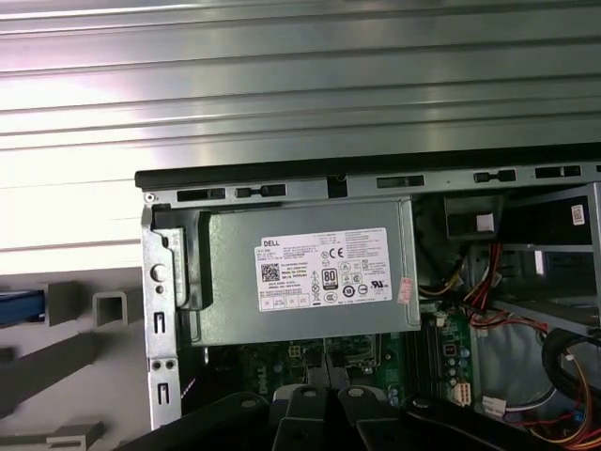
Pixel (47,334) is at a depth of 35.7 cm.
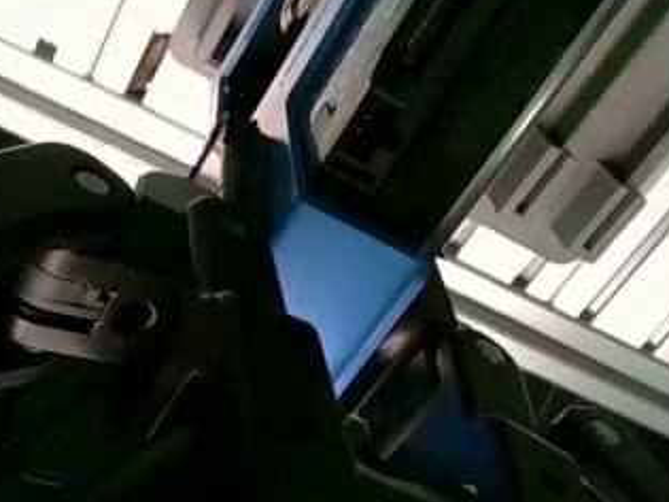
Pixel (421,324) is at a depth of 13.0 cm.
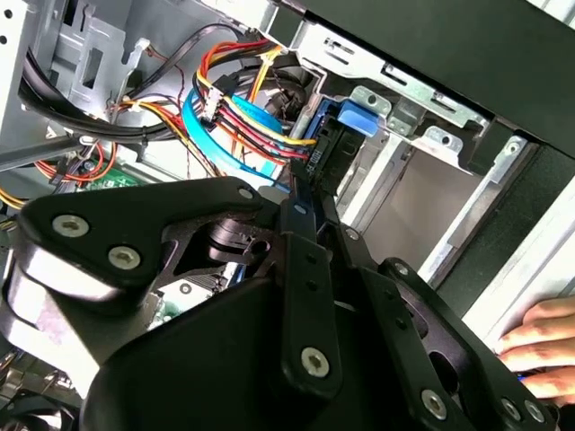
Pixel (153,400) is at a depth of 5.3 cm.
